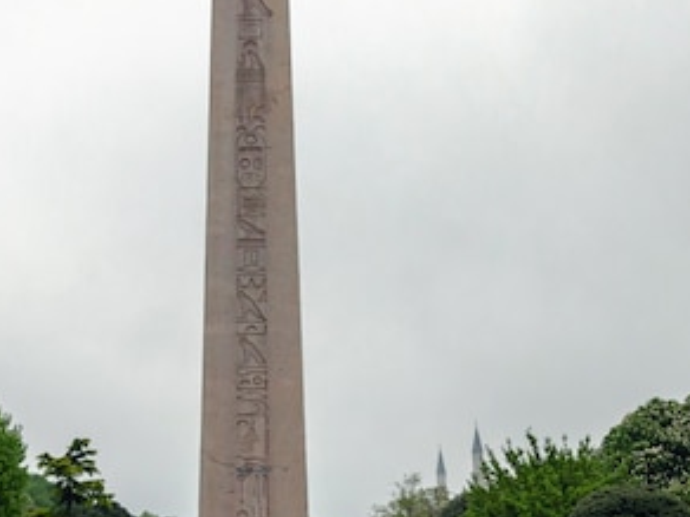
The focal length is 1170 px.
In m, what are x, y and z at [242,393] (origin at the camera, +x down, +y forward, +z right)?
(2.21, 18.96, -1.69)

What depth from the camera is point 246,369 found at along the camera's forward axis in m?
19.1

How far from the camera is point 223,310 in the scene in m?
19.4

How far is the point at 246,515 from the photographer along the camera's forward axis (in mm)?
18660

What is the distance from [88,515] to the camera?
211ft

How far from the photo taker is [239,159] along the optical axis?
20.3 meters

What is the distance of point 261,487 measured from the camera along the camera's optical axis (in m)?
18.7

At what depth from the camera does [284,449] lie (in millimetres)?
18847

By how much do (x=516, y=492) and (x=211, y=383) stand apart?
1134 inches

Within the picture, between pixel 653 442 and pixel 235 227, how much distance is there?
41.6 metres

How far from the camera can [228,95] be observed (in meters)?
20.6

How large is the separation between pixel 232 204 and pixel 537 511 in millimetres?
28079

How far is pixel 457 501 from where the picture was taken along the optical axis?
6051cm

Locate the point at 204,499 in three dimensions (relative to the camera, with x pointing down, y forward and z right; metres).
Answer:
(3.95, 18.85, -2.30)

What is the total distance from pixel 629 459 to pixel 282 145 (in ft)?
128

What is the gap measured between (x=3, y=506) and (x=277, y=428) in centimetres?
2505

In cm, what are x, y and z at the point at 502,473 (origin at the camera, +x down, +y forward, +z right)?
(866, 4720, 629)
